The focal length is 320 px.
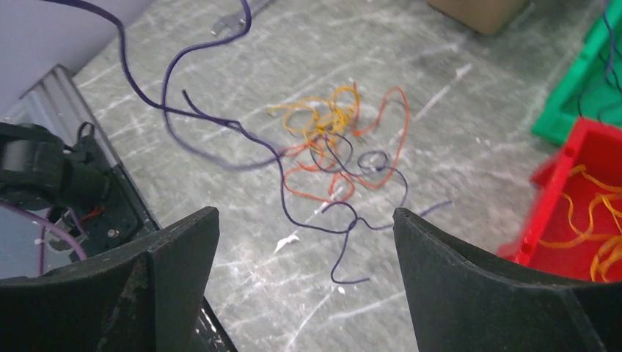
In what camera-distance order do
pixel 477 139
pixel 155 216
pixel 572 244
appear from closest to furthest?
pixel 572 244 → pixel 477 139 → pixel 155 216

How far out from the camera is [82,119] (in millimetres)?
531

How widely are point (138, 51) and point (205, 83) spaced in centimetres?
16.8

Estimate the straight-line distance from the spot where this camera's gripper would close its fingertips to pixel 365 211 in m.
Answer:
0.228

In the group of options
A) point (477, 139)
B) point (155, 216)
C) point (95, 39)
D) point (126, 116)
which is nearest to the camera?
point (477, 139)

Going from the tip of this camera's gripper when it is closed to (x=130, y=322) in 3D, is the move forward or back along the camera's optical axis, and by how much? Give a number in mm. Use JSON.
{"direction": "back", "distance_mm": 70}

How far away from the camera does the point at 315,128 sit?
0.414 meters

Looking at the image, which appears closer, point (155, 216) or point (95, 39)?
point (155, 216)

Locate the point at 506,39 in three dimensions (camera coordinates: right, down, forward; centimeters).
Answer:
(23.2, -16.4, 38.5)

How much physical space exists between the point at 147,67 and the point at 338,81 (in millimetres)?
334

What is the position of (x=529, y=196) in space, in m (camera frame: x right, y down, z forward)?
(0.222, 0.023, 0.328)

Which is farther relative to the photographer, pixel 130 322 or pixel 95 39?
pixel 95 39

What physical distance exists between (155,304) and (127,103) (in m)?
0.523

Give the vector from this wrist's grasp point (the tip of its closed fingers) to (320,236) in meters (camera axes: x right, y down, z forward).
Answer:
(0.010, 0.054, 0.223)

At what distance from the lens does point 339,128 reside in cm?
40.5

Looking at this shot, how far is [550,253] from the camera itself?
303mm

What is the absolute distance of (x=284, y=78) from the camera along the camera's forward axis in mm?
451

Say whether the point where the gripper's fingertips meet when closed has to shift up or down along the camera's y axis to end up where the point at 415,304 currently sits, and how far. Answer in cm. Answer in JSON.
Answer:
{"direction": "down", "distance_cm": 2.9}

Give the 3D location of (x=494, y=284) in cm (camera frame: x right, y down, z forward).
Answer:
(3.6, 2.3, 6.4)

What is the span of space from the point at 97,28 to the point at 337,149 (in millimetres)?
528

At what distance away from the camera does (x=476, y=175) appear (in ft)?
1.140

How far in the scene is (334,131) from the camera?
40.6 cm

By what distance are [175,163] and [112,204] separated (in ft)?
0.349

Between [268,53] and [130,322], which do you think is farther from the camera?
[268,53]

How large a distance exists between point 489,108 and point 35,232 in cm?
66.0

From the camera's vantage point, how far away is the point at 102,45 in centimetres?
61.0

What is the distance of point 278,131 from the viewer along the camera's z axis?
42.8 cm
